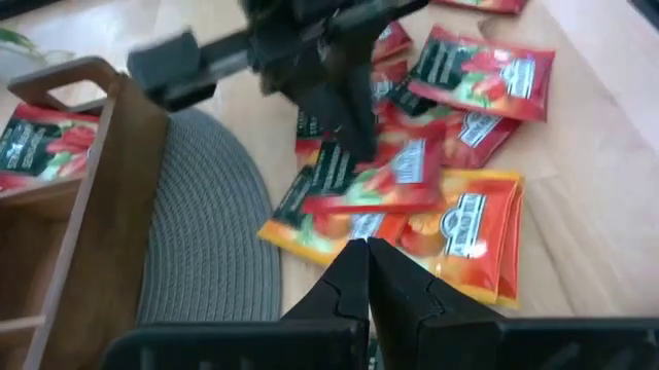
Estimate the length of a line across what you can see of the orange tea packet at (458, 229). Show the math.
True size ≈ 4.2 cm
Endpoints: (409, 220), (504, 238)
Size in pixels = √((504 - 409)² + (238 - 220)²) = 97 px
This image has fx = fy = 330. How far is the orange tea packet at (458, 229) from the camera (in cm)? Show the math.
Distance from the camera = focal length · true size / size in pixels = 330 · 4.2 / 97 = 14.3 cm
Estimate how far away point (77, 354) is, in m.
0.150
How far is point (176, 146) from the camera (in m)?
0.248
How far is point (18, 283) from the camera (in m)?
0.192
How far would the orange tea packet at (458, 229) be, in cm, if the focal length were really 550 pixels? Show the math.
Distance from the camera = focal length · true size / size in pixels = 550 · 4.2 / 97 = 23.8 cm
